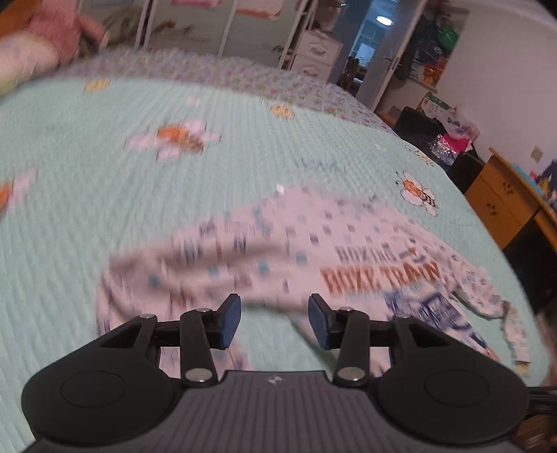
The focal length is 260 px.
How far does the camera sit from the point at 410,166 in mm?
719

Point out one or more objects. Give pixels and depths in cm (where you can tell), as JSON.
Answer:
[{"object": "mint quilted bed", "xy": [157, 216], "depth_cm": 28.5}, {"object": "white long-sleeved shirt", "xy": [313, 258], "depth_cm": 30.7}, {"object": "wooden dresser", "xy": [501, 202]}]

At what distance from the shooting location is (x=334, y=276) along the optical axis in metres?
0.30

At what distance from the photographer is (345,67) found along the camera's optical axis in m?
3.75

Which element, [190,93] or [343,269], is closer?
[343,269]

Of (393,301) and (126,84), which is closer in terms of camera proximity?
(393,301)

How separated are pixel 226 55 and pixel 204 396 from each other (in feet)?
7.91

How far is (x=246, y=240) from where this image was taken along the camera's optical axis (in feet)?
0.92

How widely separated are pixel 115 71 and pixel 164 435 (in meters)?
1.04

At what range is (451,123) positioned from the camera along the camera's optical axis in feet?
5.08

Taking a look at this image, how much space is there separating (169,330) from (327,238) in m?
0.28

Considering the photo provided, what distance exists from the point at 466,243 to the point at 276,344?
1.779ft

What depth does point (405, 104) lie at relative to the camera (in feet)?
7.21

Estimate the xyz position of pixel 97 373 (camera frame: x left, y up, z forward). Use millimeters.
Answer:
(48, -37, 51)

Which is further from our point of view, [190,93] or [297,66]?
[297,66]

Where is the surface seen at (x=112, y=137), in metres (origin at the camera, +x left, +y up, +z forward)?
(0.289, 0.178, 0.375)

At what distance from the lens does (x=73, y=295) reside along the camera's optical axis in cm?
18.4

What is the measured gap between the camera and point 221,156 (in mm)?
418
